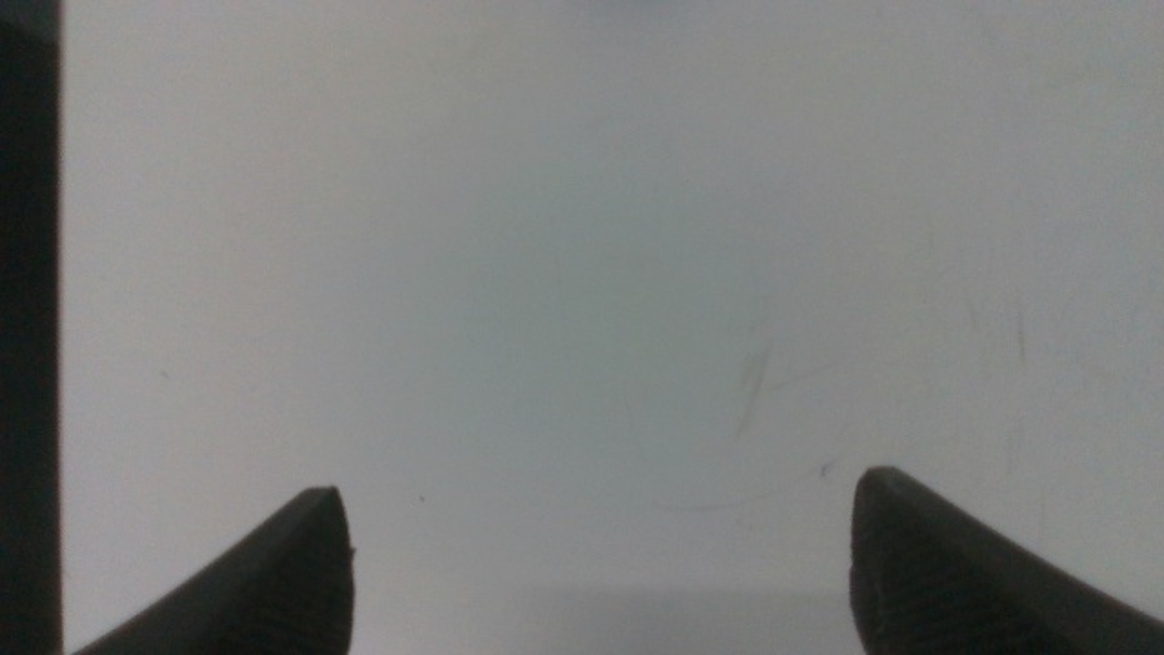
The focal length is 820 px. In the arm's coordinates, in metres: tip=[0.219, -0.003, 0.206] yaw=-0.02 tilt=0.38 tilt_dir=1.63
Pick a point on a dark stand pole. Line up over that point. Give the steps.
Dark stand pole: pixel (33, 521)
Where the gripper would land: (616, 403)
Offset right in the image ~ -0.222 m
Offset up in the image ~ -0.034 m
Image right, in the arm's axes = (cos(yaw), sin(yaw)) = (cos(-0.02), sin(-0.02)) = (1.000, -0.020)
Image up, in the arm's axes = (-sin(yaw), cos(yaw)) = (0.020, 1.000)
Move = offset right * image right + offset up * image up = -0.222 * (1.000, -0.020) + (-0.034) * (0.020, 1.000) = (-0.223, -0.030) m
New position = tip + move = (0.219, -0.003) + (-0.223, -0.030) = (-0.004, -0.033) m
Distance to move = sqrt((-0.223)**2 + (-0.030)**2) = 0.225 m
Lined up to begin with (within 0.02 m)? 0.225 >= 0.02, so no
